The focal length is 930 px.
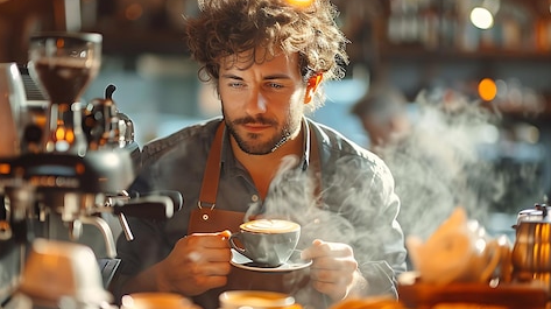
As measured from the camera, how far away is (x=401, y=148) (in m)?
4.43

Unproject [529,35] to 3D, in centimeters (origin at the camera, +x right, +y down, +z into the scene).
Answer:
(182, -85, 677)

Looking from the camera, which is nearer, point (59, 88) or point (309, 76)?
point (59, 88)

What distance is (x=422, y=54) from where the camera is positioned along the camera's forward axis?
654 centimetres

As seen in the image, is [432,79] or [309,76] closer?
[309,76]

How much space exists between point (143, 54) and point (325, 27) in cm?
318

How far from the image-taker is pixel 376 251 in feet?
9.30

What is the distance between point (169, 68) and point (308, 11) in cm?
342

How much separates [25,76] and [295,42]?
88cm

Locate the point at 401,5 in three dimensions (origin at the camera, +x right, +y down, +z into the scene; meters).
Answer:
(0.88, -1.04, 6.56)

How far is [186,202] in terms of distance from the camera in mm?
2971

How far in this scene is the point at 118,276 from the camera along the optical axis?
107 inches

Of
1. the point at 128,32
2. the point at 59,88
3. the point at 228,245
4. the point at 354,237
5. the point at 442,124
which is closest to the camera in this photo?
the point at 59,88

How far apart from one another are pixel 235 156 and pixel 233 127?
0.17 metres

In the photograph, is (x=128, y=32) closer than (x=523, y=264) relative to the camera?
No

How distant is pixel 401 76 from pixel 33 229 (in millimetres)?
5008

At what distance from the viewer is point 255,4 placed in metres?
3.03

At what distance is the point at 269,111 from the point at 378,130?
2.58 m

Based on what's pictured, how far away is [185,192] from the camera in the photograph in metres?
2.99

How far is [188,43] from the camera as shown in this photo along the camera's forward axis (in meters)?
3.29

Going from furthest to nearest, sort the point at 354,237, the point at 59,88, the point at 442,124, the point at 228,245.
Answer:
the point at 442,124, the point at 354,237, the point at 228,245, the point at 59,88

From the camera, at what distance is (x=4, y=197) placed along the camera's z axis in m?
2.01

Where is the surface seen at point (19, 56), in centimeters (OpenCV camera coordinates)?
(-163, -62, 589)
